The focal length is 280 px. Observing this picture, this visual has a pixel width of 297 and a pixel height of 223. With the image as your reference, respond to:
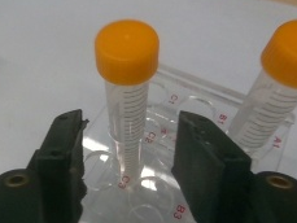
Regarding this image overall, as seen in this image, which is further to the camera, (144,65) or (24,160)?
(24,160)

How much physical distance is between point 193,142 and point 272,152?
0.194 feet

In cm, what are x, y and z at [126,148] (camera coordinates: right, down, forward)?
(-1.0, 1.6, 12.3)

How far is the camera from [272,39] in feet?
0.318

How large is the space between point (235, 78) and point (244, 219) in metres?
0.186

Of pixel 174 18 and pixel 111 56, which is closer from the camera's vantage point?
pixel 111 56

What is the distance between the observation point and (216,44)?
26.9cm

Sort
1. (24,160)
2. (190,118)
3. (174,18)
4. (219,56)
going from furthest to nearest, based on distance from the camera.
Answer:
1. (174,18)
2. (219,56)
3. (24,160)
4. (190,118)

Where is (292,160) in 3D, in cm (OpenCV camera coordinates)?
(9.5, 3.3, 20.6)

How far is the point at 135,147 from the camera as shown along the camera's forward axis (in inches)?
4.87

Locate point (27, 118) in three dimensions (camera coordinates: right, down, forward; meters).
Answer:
(-0.095, 0.006, 0.210)

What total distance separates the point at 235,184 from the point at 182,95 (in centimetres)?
7.3

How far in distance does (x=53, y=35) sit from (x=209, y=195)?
9.41 inches

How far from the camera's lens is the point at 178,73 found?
0.246 metres

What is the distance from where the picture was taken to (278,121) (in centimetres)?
11.4

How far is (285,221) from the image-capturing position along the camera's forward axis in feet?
0.192

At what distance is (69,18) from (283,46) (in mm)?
238

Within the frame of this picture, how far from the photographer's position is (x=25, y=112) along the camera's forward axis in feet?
0.699

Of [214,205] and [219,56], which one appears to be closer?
[214,205]

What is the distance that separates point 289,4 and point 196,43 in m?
0.112

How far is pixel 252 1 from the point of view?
309 millimetres

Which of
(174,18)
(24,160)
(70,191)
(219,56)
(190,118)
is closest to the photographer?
(70,191)

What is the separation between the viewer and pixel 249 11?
30.0 cm
